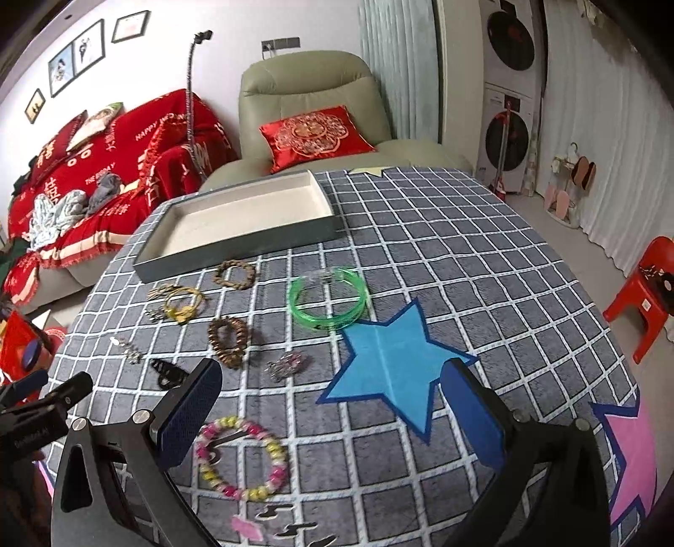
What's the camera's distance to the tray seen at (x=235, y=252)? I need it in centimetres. Maybe 31.0 centimetres.
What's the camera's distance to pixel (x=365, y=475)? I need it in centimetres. Maybe 13.7 centimetres.
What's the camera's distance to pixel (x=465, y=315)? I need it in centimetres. Maybe 22.5 centimetres.
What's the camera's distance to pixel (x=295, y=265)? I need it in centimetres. Maybe 30.1 centimetres.
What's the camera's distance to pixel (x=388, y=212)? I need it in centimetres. Maybe 37.6 centimetres.
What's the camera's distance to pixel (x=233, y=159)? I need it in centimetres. Maybe 144.9 centimetres.
